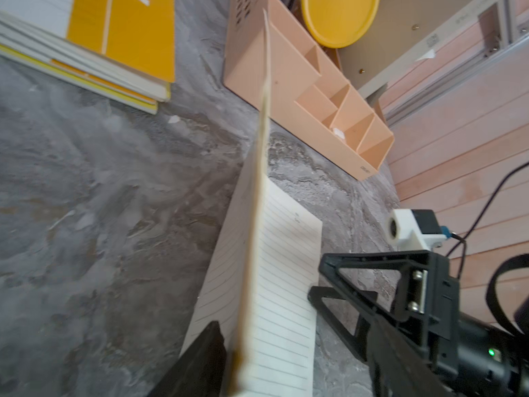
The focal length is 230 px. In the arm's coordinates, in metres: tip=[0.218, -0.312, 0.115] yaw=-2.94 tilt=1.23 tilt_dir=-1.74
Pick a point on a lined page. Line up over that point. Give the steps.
Lined page: pixel (280, 333)
Spot straight below the gripper: (186, 341)
Gap right in the picture ≈ 0.086 m
Gap up in the picture ≈ 0.010 m
Picture right, in the arm's axes = (cos(yaw), sin(yaw)) = (cos(-2.94), sin(-2.94)) = (-0.980, -0.200)
Picture up, in the arm's axes = (-sin(yaw), cos(yaw)) = (0.200, -0.980)
Move = gap right * picture right + gap up * picture up = 0.086 * (-0.980, -0.200) + 0.010 * (0.200, -0.980) = (-0.082, -0.027) m
New position = tip + move = (0.218, -0.312) + (-0.082, -0.027) = (0.136, -0.339) m
Distance to move = sqrt((-0.082)^2 + (-0.027)^2) = 0.086 m
Lined up already (within 0.02 m)? 0.086 >= 0.02, so no
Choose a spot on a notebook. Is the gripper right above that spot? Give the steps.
Notebook: pixel (262, 272)
Spot straight below the gripper: (186, 341)
Gap right in the picture ≈ 0.060 m
Gap up in the picture ≈ 0.057 m
Picture right, in the arm's axes = (cos(yaw), sin(yaw)) = (cos(-2.94), sin(-2.94)) = (-0.980, -0.200)
Picture up, in the arm's axes = (-sin(yaw), cos(yaw)) = (0.200, -0.980)
Move = gap right * picture right + gap up * picture up = 0.060 * (-0.980, -0.200) + 0.057 * (0.200, -0.980) = (-0.047, -0.068) m
New position = tip + move = (0.218, -0.312) + (-0.047, -0.068) = (0.171, -0.380) m
Distance to move = sqrt((-0.047)^2 + (-0.068)^2) = 0.083 m
Lined up (within 0.02 m)? 0.083 >= 0.02, so no
